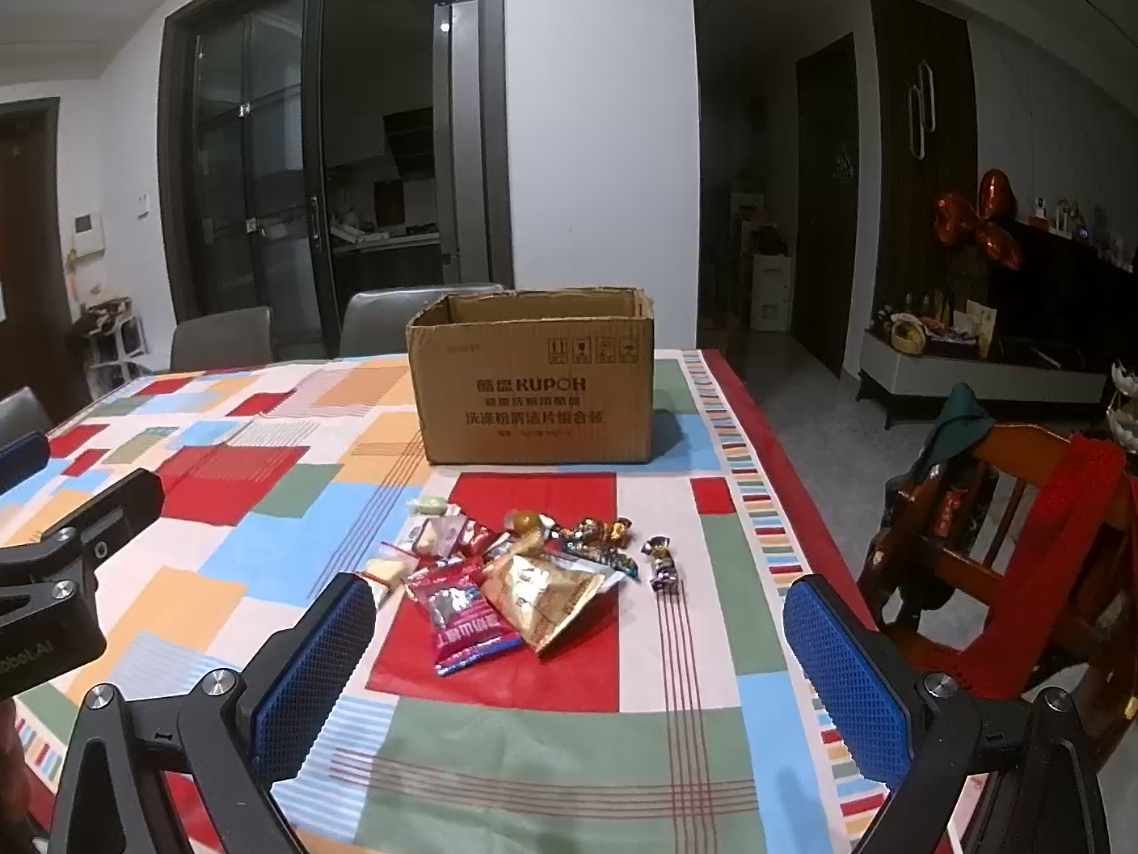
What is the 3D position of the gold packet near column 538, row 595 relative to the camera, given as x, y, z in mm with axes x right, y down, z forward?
(-27, 108, 308)

